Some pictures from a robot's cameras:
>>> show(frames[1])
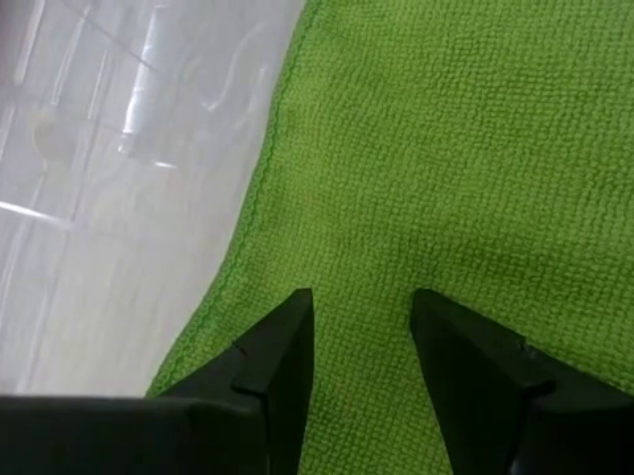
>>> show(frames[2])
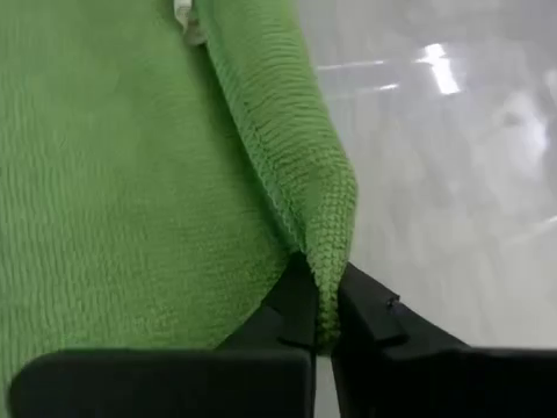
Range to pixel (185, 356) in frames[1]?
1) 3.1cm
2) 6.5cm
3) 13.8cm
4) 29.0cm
3)
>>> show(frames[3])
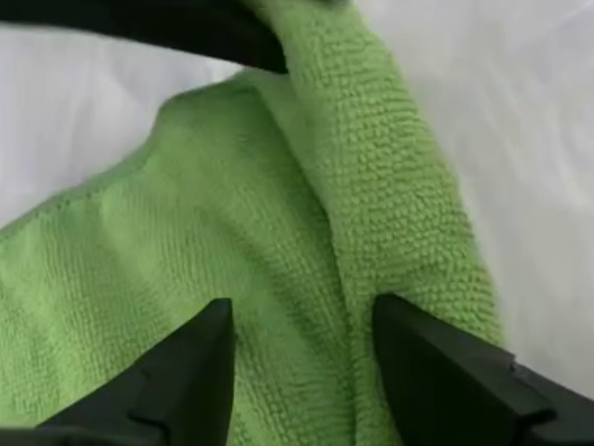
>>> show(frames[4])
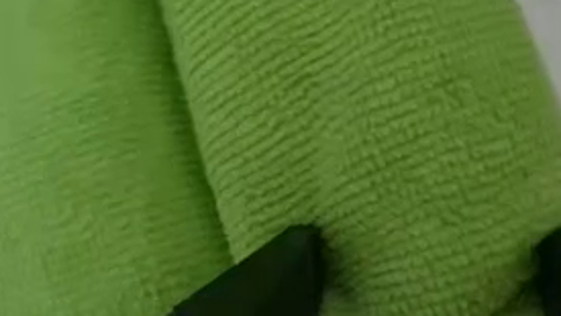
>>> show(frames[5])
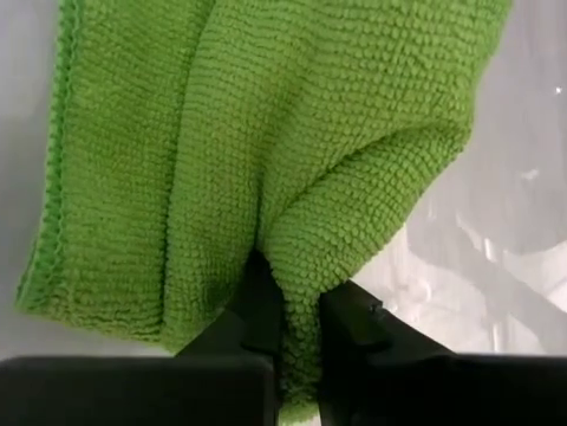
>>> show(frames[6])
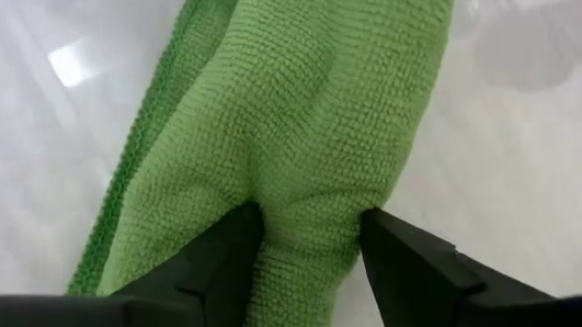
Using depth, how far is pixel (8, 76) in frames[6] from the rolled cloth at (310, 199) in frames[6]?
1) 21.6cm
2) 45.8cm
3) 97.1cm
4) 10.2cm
4)
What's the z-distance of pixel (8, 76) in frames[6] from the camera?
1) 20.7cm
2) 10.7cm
2)
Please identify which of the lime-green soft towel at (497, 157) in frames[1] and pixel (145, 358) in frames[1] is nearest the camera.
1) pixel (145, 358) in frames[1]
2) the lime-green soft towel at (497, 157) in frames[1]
2)
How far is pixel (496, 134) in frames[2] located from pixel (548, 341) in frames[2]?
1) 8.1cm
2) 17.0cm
1)
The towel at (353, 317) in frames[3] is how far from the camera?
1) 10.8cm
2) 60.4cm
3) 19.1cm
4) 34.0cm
1)
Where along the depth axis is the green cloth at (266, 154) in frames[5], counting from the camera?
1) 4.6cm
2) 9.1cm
2)
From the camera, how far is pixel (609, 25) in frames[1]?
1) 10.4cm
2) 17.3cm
1)
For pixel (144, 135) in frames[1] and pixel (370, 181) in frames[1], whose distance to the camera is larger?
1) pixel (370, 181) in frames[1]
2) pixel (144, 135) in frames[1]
2)
